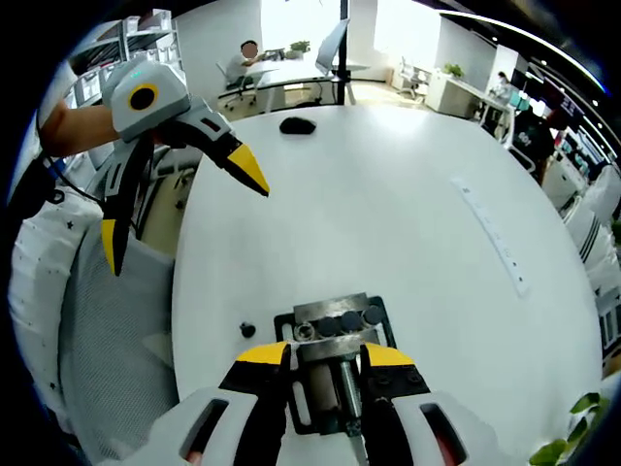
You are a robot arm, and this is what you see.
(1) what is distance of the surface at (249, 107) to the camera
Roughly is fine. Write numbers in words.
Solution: Ninety-eight inches
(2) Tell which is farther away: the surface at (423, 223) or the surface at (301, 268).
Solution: The surface at (423, 223)
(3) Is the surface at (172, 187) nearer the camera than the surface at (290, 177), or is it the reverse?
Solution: The surface at (290, 177)
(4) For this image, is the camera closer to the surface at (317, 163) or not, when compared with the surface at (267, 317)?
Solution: No
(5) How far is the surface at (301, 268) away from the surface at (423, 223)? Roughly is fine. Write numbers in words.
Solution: Nine inches
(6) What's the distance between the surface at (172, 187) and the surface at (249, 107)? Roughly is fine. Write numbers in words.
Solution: Seventy-seven inches
